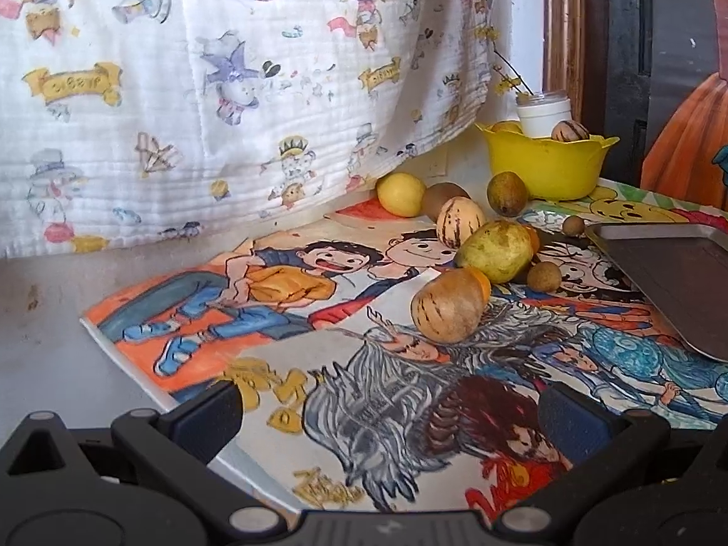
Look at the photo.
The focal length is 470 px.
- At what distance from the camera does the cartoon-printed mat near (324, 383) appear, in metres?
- Somewhere near 0.237 m.
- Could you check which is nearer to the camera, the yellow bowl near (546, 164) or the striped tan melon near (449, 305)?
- the striped tan melon
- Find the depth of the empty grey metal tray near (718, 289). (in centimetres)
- Approximately 36.6 cm.
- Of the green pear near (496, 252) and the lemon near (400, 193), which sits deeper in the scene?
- That's the lemon.
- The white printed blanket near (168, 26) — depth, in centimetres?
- Depth: 27.0 cm.
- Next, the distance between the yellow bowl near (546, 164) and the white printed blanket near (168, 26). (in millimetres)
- My estimate is 488 mm.
